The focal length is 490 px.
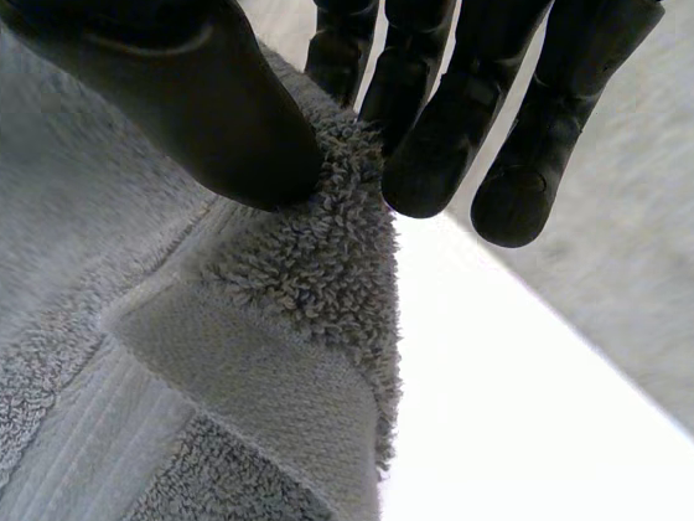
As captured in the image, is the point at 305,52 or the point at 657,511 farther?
the point at 305,52

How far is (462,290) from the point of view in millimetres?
637

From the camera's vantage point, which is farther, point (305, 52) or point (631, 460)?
point (305, 52)

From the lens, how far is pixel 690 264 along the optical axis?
1.886 ft

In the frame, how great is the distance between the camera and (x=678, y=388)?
2.003ft

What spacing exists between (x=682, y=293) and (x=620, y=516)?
283 mm

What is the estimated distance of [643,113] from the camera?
0.57 meters

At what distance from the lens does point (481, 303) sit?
63.4cm

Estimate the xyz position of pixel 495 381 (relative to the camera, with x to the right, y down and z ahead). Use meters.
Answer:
(0.165, 0.134, 0.544)

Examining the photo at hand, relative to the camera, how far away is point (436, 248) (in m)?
0.68

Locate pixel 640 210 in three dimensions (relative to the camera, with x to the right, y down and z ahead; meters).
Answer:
(0.365, -0.063, 0.597)

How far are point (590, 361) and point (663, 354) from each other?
0.288ft

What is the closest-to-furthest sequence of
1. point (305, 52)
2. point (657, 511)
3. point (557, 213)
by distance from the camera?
point (657, 511) → point (557, 213) → point (305, 52)

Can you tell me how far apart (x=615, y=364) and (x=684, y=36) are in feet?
1.34

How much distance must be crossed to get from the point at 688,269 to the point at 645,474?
0.24 m

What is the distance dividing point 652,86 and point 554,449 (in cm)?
43.2

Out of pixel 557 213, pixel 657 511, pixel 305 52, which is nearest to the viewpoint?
pixel 657 511

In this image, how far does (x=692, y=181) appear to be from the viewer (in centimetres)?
55.7

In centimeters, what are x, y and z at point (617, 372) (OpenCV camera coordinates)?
(36.0, 14.9, 64.3)

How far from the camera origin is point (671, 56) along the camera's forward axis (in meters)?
0.55

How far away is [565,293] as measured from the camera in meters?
0.68

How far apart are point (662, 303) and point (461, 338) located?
26.5cm

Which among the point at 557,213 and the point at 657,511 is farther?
the point at 557,213
